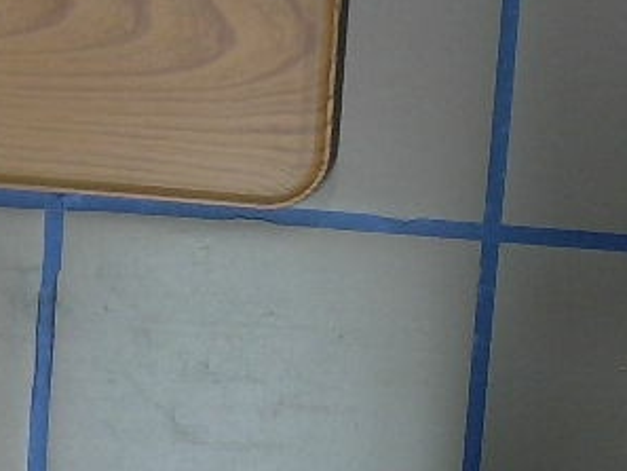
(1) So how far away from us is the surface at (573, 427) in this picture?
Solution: Roughly 21.0 inches from the viewpoint.
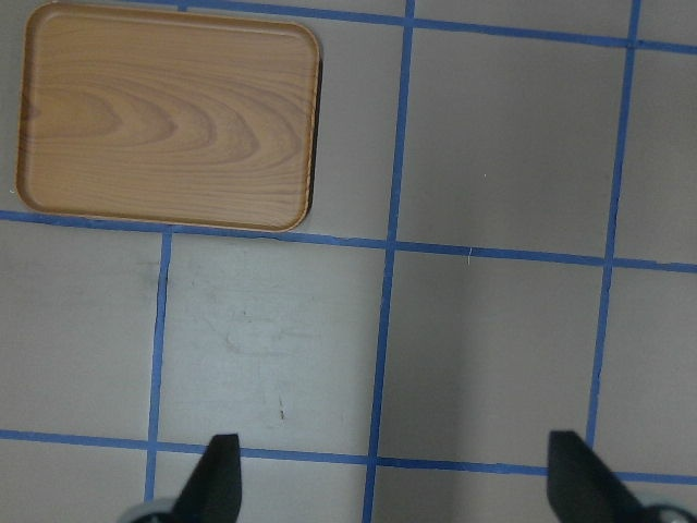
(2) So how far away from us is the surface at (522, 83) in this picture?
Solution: Roughly 21.4 inches from the viewpoint.
